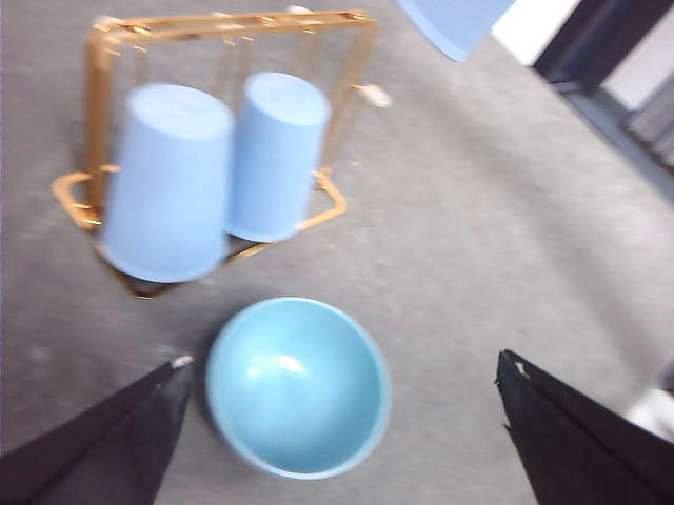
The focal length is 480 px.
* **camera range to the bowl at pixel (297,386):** 353 mm
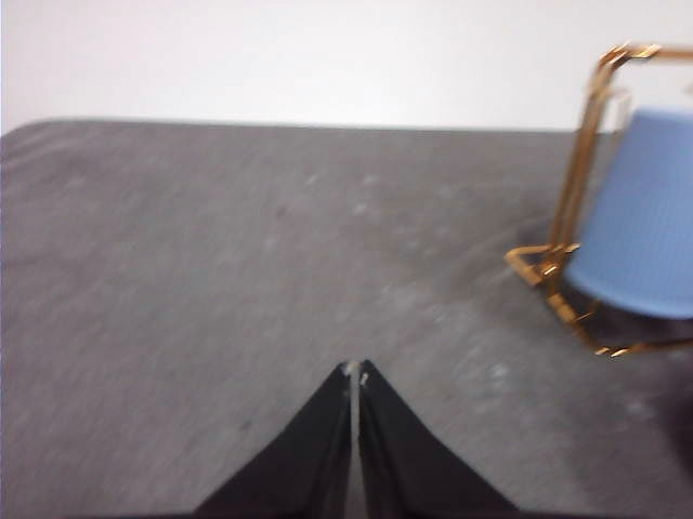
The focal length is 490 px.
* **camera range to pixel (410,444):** 83 mm
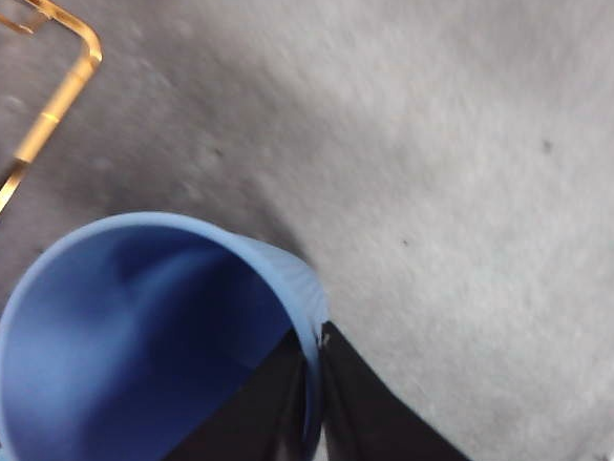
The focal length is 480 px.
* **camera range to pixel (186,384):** 166 mm
